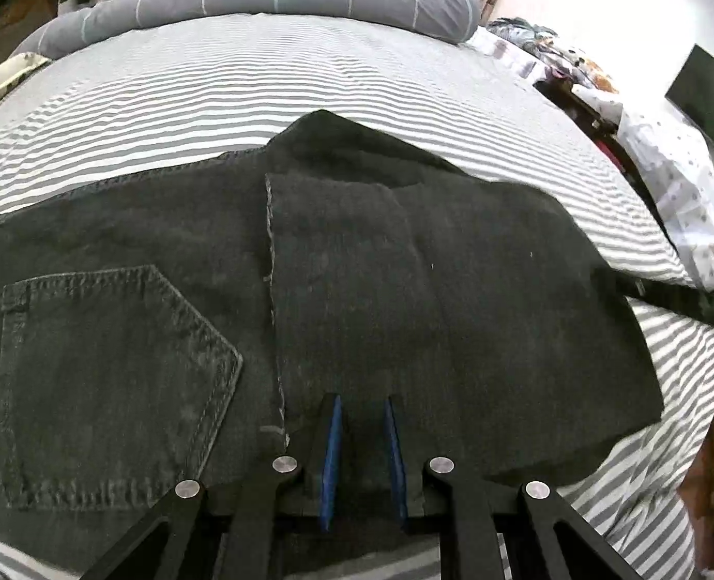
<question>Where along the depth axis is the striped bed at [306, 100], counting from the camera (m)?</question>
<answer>0.259m</answer>
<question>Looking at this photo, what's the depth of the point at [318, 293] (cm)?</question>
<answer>13.3cm</answer>
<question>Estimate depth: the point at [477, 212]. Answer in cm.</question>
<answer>18.7cm</answer>
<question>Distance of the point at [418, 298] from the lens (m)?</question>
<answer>0.142m</answer>
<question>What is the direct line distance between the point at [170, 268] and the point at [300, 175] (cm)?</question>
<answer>8.7cm</answer>
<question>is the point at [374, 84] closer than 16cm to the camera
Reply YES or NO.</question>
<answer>NO</answer>
